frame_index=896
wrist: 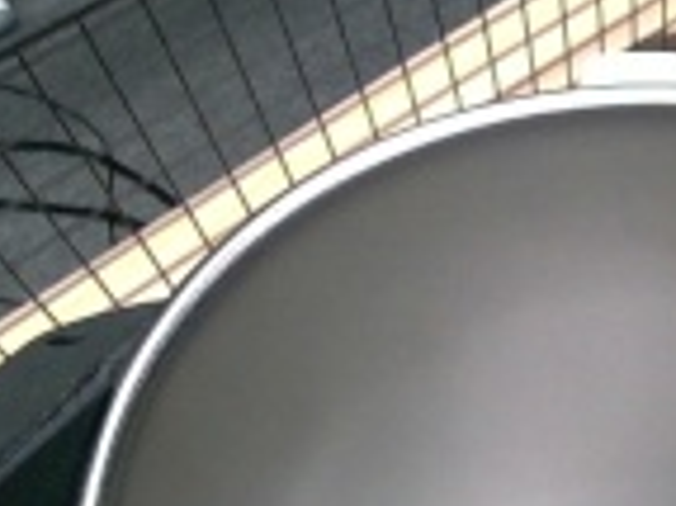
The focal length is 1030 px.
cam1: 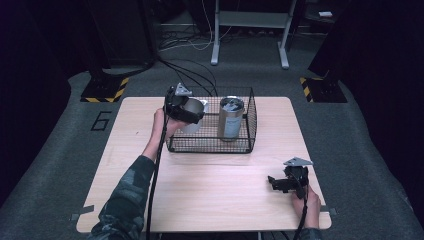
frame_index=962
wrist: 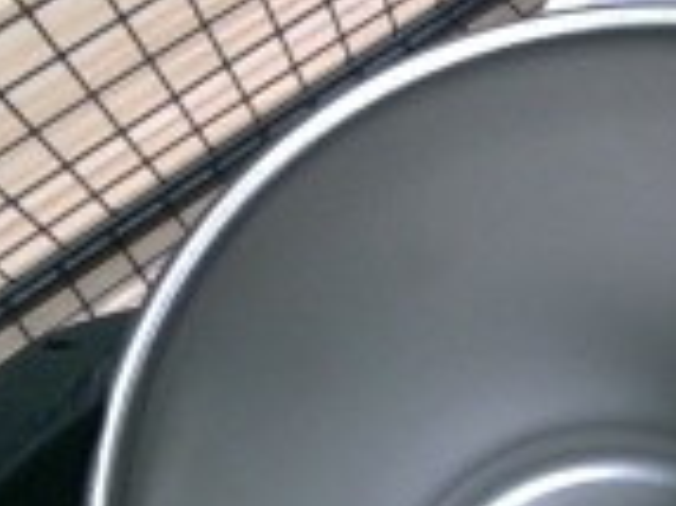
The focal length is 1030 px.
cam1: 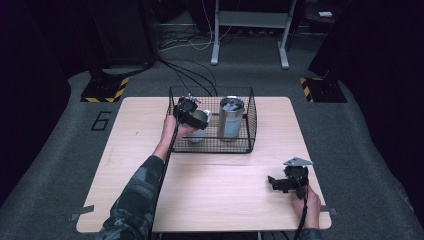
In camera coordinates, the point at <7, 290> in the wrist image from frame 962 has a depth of 238 mm.
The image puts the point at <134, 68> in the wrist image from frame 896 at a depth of 1499 mm.
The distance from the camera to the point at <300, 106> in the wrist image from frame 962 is 245 mm.
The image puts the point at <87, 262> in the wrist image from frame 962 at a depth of 240 mm.
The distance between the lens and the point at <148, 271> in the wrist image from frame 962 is 237 mm.
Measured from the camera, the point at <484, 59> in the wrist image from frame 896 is 417 mm away.
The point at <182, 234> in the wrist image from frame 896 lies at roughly 389 mm from the camera.
